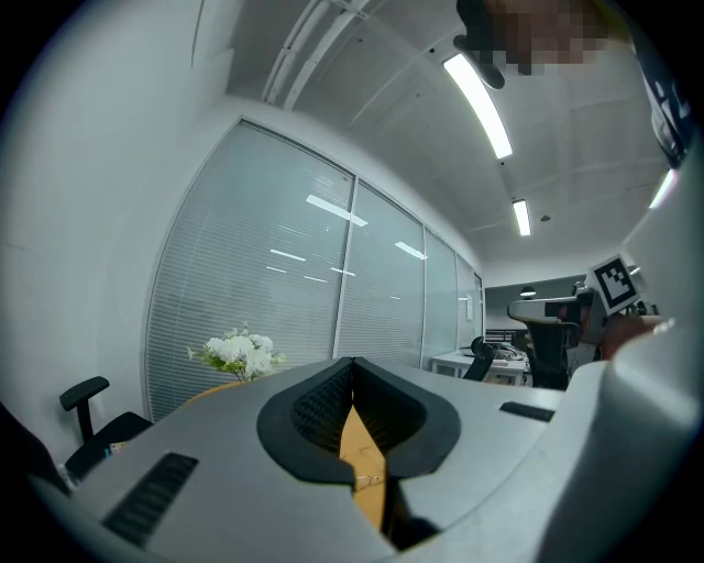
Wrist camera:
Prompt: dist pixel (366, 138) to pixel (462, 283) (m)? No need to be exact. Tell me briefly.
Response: Taking depth into account, pixel (366, 138) and pixel (462, 283) are 2.6 metres apart.

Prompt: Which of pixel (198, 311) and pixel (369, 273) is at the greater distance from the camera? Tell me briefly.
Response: Depth comparison of pixel (198, 311) and pixel (369, 273): the farther is pixel (369, 273).

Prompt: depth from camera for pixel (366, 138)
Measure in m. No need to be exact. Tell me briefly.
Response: The distance between the lens and pixel (366, 138) is 1.5 metres.

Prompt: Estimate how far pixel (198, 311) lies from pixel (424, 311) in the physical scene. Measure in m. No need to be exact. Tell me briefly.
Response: Measured in 3D, the distance from pixel (424, 311) to pixel (198, 311) is 1.9 metres.

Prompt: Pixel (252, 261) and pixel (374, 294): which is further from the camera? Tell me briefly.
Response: Seen from the camera, of pixel (252, 261) and pixel (374, 294) the further one is pixel (374, 294).

